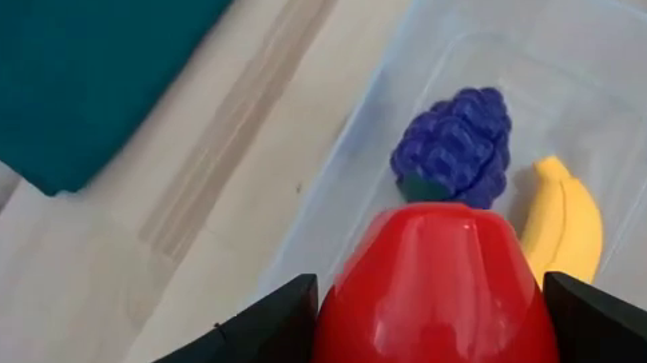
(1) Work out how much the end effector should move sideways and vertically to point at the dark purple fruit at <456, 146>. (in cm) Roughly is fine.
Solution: Go 2 cm to the right and 2 cm up.
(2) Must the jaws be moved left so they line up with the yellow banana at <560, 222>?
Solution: no
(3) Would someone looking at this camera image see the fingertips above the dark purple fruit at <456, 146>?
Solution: No.
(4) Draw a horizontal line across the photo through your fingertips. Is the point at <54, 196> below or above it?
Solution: In the photo, the point at <54, 196> is above the fingertips.
